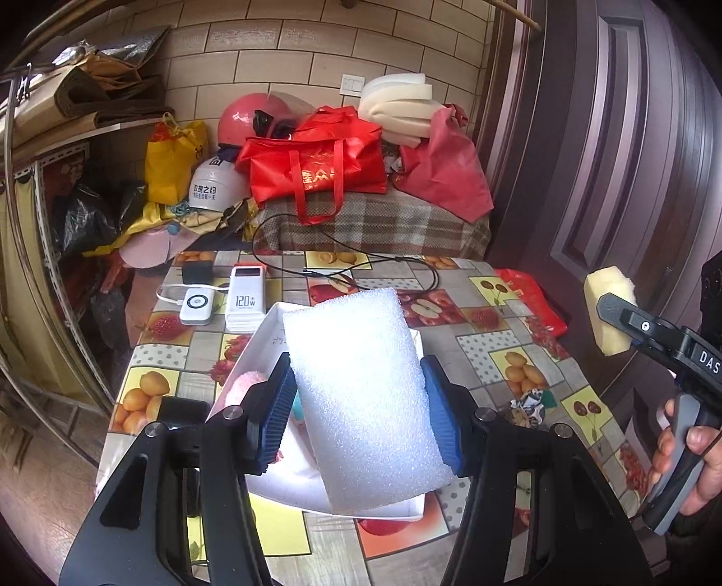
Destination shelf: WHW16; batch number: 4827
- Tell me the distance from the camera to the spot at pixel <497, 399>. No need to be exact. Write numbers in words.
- Forty-one centimetres.
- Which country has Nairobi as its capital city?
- Kenya
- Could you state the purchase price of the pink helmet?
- That cannot be determined from the photo.
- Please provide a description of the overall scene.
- A black gripper with blue pads holds a white foam block above a table covered with a fruit-patterned cloth. Behind the table, red bags, helmets and other belongings are piled against a tiled wall. At the right, a hand holds another gripper that is grasping a pale yellow block, in front of a dark panelled door.
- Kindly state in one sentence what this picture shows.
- The picture shows a gripper holding a white foam block over a table with a patterned cloth in a cluttered room.
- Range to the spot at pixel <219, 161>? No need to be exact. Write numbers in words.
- Seventy-one centimetres.
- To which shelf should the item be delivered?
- Shelf WHW16
